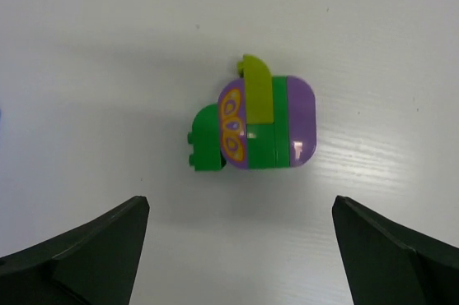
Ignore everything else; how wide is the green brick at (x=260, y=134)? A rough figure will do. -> 2 cm
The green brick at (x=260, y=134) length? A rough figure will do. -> 3 cm
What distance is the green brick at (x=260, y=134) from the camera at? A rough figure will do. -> 23 cm
